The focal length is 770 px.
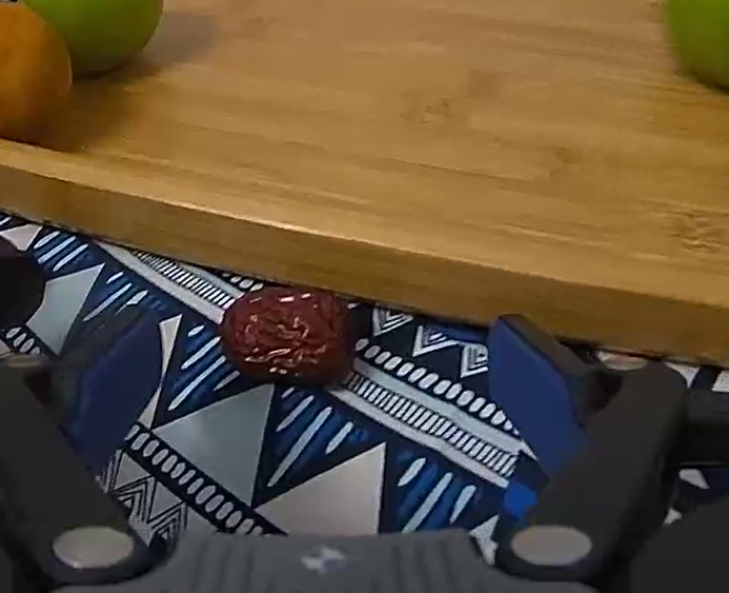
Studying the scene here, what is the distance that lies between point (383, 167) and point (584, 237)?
0.211ft

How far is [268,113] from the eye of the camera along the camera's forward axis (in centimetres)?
25.6

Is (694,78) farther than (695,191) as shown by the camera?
Yes

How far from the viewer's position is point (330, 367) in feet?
0.591

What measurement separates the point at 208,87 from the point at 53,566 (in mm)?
233

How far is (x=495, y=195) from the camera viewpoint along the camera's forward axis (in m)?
0.223

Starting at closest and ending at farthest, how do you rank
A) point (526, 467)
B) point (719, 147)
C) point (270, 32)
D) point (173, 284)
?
1. point (526, 467)
2. point (173, 284)
3. point (719, 147)
4. point (270, 32)

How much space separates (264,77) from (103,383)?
7.66 inches

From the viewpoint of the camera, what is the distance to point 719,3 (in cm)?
23.5

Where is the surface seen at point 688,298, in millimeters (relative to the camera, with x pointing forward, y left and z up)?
(167, -73, -3)

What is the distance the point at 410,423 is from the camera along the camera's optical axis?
0.180 meters

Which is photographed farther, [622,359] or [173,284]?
[173,284]

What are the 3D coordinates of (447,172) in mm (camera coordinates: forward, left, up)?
(231, -25, 37)

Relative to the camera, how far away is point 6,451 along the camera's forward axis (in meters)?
0.074

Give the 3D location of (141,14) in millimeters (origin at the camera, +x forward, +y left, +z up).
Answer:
(258, 80, 99)

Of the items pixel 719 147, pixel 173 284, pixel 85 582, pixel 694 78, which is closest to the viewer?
pixel 85 582

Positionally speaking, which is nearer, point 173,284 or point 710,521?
point 710,521

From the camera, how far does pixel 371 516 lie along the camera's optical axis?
0.536ft

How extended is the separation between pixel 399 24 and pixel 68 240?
6.19 inches

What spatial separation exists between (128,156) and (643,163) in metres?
0.162

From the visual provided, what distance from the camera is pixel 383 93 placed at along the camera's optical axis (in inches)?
10.32

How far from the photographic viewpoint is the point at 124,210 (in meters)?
0.204
